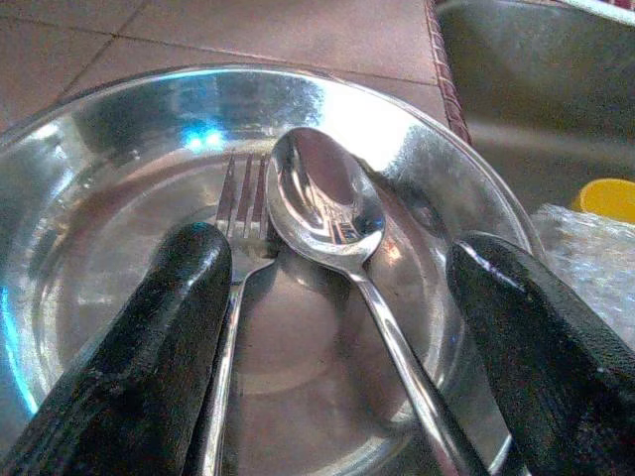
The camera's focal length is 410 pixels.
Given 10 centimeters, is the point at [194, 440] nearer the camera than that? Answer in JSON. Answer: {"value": true}
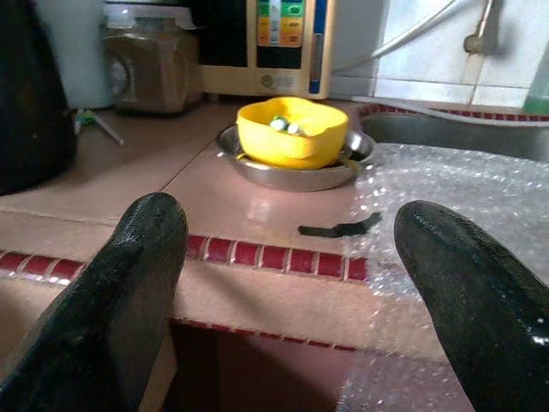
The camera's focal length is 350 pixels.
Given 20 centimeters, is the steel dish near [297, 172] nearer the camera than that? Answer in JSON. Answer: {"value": false}
